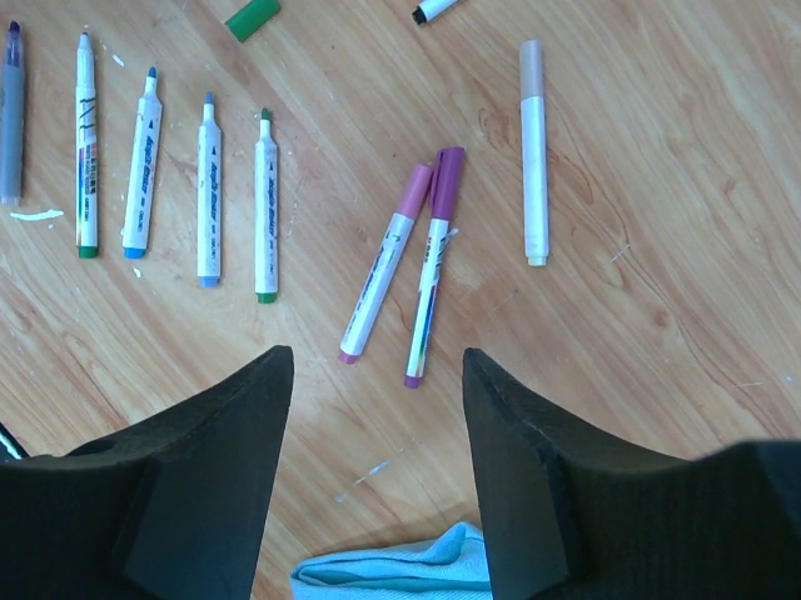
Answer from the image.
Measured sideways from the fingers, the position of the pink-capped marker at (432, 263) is twenty-six millimetres right.
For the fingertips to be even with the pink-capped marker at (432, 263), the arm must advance one hundred thirteen millimetres.
